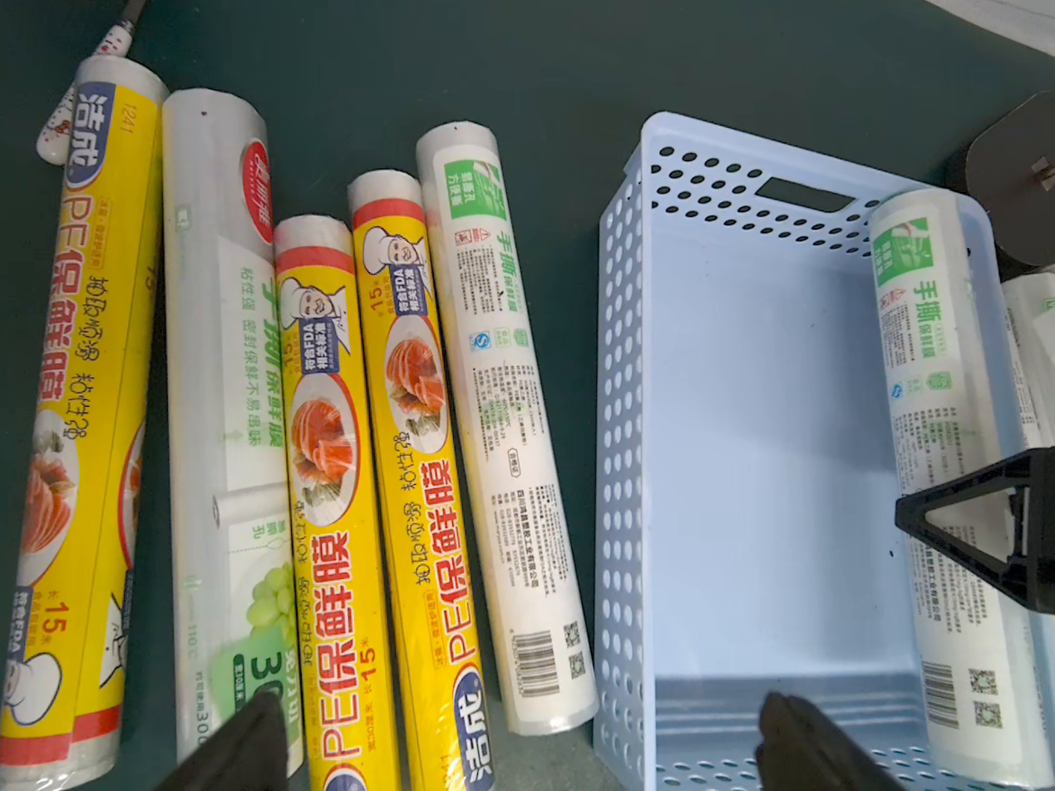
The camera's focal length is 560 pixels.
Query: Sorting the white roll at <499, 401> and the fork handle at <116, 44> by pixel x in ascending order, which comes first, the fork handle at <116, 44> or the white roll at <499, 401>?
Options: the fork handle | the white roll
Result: the fork handle
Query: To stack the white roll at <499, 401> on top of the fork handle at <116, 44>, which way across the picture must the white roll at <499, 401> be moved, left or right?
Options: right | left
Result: left
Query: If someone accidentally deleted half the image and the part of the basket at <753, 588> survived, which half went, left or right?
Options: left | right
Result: left
